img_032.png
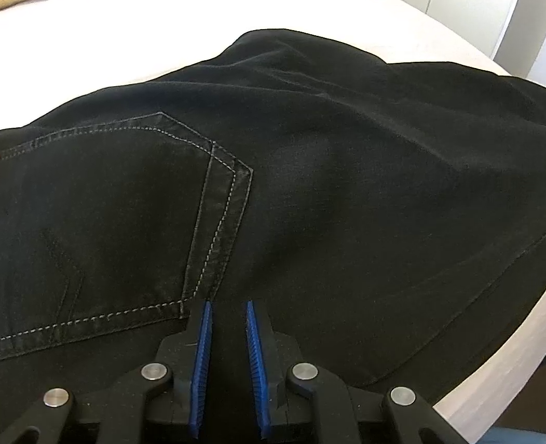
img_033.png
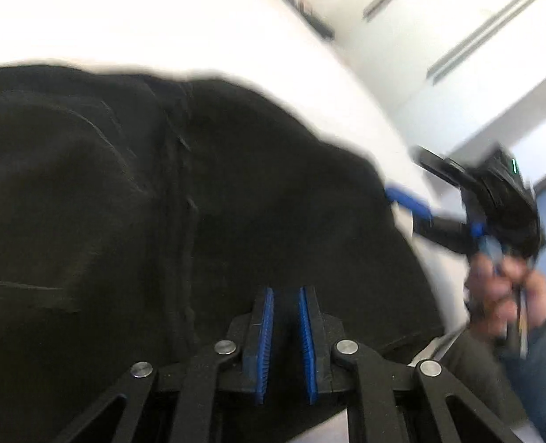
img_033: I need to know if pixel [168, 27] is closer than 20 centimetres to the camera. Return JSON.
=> {"estimate": false}
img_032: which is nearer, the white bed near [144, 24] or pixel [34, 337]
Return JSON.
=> {"estimate": "pixel [34, 337]"}
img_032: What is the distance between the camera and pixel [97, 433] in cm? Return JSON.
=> {"estimate_cm": 5.7}
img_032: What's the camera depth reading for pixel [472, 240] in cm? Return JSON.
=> {"estimate_cm": 17.2}
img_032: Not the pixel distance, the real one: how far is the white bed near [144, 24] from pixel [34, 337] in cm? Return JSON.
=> {"estimate_cm": 45.0}
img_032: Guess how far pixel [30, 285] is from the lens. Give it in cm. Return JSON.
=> {"estimate_cm": 12.1}
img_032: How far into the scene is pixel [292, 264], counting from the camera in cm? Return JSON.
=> {"estimate_cm": 15.0}
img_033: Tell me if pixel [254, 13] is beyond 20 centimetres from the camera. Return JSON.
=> {"estimate": true}
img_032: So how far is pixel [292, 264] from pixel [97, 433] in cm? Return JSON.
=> {"estimate_cm": 11.0}
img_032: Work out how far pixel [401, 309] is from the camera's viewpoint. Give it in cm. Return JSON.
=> {"estimate_cm": 14.5}
